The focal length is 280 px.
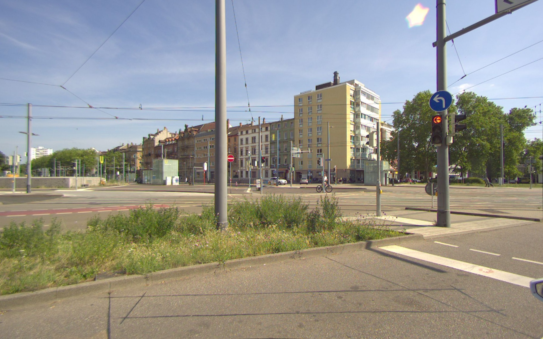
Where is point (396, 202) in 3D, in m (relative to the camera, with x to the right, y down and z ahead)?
(6.48, 1.58, 14.65)

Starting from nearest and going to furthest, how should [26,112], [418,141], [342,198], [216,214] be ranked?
[216,214] → [342,198] → [26,112] → [418,141]

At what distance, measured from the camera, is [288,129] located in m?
77.3

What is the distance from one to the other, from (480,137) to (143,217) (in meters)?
68.8

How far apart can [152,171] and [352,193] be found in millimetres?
37257

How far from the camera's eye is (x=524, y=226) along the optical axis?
318 inches

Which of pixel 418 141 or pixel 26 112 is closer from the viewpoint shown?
pixel 26 112

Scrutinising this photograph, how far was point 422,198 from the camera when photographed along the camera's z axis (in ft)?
57.4

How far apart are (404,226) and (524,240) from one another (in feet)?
8.10

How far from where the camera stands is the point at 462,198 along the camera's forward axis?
1736 centimetres

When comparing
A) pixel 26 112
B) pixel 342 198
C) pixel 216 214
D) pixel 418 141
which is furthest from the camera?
pixel 418 141

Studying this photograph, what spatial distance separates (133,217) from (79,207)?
8.22 m

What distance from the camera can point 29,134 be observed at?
2309cm

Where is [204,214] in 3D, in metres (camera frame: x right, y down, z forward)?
(-1.94, 1.18, 7.87)

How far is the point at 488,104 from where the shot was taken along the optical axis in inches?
2695

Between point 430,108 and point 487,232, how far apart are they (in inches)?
142

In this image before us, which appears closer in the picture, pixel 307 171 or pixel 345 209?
pixel 345 209

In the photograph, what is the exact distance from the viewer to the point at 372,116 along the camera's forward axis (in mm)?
73737

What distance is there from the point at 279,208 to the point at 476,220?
646 cm

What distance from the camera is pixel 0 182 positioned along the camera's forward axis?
1368 inches

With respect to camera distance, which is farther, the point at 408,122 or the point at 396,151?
the point at 408,122

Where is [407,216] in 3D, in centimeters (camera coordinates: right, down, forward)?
(475, 153, 985)

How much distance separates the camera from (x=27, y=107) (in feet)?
75.5
